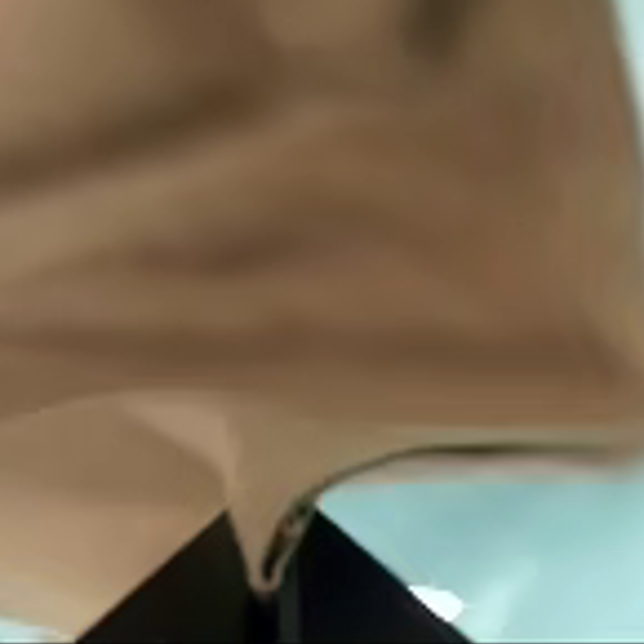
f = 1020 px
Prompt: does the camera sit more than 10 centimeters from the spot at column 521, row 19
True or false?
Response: true

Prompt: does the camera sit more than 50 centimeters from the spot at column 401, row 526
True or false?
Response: false

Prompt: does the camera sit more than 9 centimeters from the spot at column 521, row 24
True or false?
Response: true

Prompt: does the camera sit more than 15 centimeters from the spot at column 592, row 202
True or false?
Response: true

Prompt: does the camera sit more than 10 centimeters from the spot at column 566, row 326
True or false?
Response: true

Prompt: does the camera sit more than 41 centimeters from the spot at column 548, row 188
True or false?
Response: false

